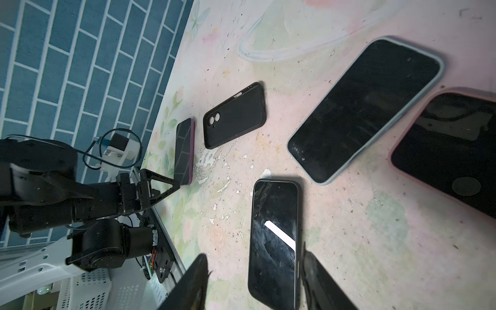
Which way is the black phone case located at column 241, row 111, left or right of the gripper jaws? Answer: left
is the bare black phone located at column 276, row 213 on the gripper's right side
Return a boolean. Answer: true
how far do I still have to push forward to be even with the bare black phone located at column 276, row 213
Roughly is fine. Write numbers in words. Answer: twelve centimetres
wrist view, fingers at the black phone case located at column 241, row 111, up or down? Answer: up
